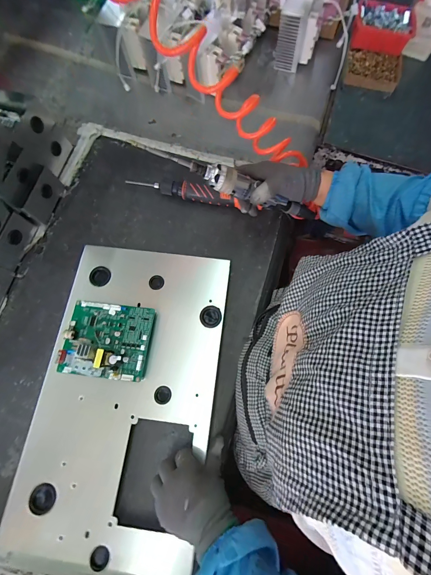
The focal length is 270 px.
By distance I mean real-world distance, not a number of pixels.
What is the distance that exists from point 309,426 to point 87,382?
0.43 metres

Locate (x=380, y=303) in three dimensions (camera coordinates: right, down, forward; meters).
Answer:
(0.131, 0.012, 0.203)

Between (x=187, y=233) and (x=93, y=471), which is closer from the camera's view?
(x=93, y=471)

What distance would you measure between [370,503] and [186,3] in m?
0.97

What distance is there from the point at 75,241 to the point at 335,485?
635mm

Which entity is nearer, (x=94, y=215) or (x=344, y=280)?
(x=344, y=280)

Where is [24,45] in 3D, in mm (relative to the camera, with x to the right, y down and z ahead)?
(-596, -761, 838)

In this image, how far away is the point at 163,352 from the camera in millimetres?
521

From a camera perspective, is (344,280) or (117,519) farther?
(117,519)

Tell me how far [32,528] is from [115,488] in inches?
5.32

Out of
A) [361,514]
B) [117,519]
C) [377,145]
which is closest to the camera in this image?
[361,514]

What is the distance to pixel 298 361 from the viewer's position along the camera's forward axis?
0.804ft

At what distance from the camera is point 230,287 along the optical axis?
559 mm

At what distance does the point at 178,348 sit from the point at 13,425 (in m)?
0.33

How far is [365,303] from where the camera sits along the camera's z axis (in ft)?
0.70

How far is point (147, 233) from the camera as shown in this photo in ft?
2.01

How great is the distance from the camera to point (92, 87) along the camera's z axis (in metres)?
0.78

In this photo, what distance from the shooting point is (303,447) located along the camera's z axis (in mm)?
200

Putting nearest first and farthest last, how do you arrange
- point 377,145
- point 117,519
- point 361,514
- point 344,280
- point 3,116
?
point 361,514
point 344,280
point 117,519
point 3,116
point 377,145

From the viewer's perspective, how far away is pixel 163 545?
440 mm

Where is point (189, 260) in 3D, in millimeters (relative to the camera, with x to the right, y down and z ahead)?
(-53, -60, 560)

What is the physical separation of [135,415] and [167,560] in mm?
212

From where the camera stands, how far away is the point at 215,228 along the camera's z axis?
0.60 metres
